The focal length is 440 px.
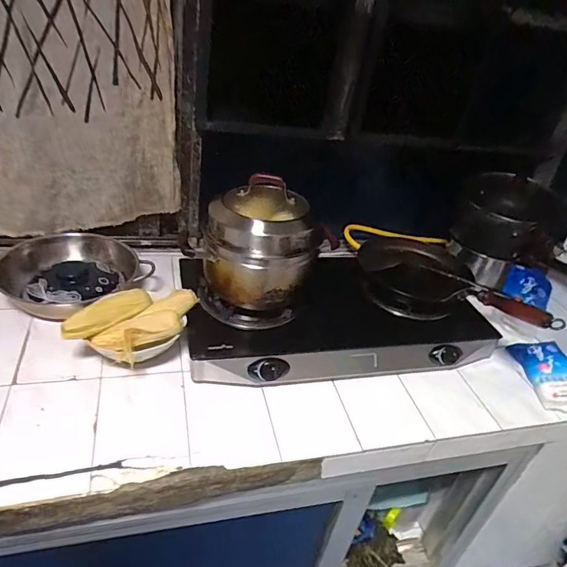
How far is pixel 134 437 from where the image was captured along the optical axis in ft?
2.439

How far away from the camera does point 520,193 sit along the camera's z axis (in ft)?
4.079

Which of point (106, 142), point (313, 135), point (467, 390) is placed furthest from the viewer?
point (313, 135)

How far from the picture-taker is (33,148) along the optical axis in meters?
1.013

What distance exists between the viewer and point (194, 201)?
3.685 feet

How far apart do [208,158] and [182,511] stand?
0.926m

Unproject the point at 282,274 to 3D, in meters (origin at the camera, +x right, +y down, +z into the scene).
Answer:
(-0.002, -0.018, 0.867)

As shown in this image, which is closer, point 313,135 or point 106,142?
point 106,142

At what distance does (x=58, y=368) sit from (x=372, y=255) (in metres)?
0.721

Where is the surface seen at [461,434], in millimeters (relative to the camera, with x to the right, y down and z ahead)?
(338, 287, 847)

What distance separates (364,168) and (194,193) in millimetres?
545

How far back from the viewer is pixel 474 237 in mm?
1189

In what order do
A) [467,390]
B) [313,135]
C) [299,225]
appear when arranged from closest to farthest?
[299,225] → [467,390] → [313,135]

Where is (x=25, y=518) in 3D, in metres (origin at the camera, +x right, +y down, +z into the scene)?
(-0.375, 0.341, 0.646)

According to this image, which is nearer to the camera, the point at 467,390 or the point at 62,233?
the point at 467,390

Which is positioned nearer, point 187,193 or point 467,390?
point 467,390

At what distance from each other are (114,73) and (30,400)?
72.0 cm

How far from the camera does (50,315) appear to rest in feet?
2.997

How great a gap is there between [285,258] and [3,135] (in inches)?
27.62

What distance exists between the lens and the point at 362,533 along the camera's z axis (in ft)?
4.032

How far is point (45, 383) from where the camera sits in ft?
2.621

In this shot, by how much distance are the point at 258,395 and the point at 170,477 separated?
22.1cm

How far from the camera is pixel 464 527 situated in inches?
44.52
